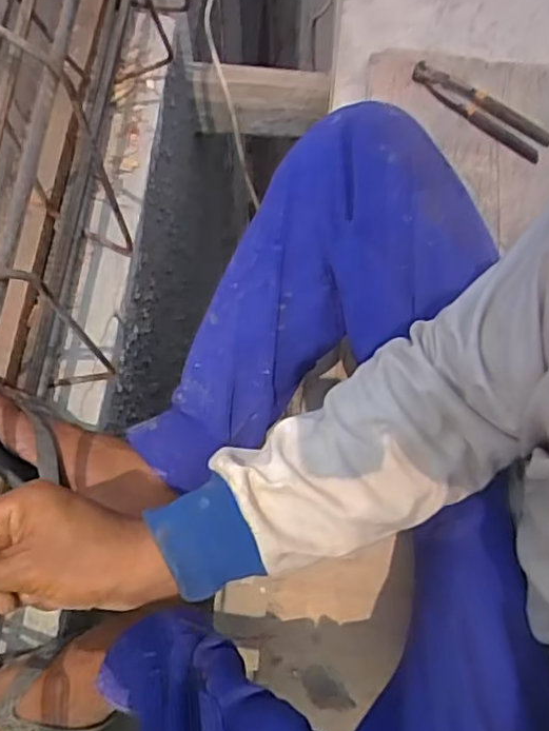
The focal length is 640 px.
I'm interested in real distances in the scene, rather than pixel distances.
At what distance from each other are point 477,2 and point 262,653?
1.025 meters

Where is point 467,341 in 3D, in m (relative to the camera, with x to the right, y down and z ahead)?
(0.112, -0.014, 0.372)

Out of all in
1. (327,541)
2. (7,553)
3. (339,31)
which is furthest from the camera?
(339,31)

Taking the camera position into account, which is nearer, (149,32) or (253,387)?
(253,387)

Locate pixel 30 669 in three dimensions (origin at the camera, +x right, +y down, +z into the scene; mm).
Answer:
(-213, 265, 546)

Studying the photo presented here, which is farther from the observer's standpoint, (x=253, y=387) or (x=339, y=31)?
(x=339, y=31)

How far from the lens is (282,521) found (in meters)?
0.398

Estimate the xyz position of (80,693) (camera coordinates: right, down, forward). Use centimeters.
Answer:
(-17.3, 29.3, 55.9)

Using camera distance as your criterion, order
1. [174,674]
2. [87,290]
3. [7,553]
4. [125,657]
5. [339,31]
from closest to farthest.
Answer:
[7,553]
[174,674]
[125,657]
[87,290]
[339,31]

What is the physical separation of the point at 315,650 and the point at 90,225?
56.4cm

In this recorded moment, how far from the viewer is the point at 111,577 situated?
0.371 metres

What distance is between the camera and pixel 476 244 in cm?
57.2

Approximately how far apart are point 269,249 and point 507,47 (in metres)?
0.674

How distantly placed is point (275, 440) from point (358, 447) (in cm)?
5.8

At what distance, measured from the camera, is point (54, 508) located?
0.376 m

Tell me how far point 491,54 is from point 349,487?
2.864 feet

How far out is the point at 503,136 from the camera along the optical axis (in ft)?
3.054

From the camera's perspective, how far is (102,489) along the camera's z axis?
59.8 cm

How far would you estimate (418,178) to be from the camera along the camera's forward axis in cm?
56.1

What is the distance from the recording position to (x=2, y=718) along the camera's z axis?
537 millimetres

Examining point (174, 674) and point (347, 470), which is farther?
point (174, 674)

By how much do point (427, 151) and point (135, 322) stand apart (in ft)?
1.347

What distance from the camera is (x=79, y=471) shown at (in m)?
0.594
